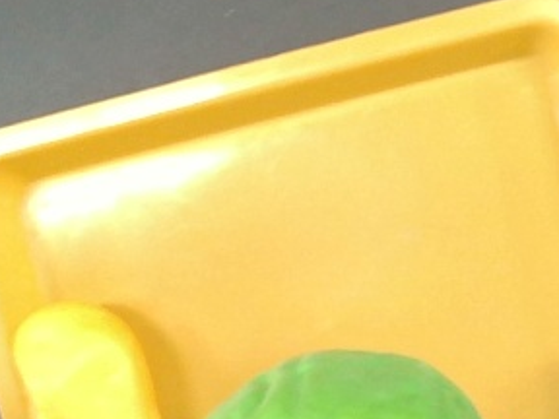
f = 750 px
**Question:** How far off is pixel (x=255, y=82) from whoever took this picture?
**Answer:** 374 mm

**Question:** depth from camera for pixel (x=424, y=297)
**Answer:** 381 mm

**Question:** So how far away from us is pixel (x=32, y=181) in this picture?
**Answer:** 410 mm

**Question:** Measure how far pixel (x=237, y=16) and pixel (x=49, y=377) are from each other.
**Answer:** 201 mm

**Question:** Does pixel (x=197, y=86) fall at a range of less than 200 mm from the camera? (Y/N)
**Answer:** N

**Question:** Given pixel (x=189, y=53) and pixel (x=49, y=377), return the one farther from the camera.
**Answer:** Pixel (x=189, y=53)

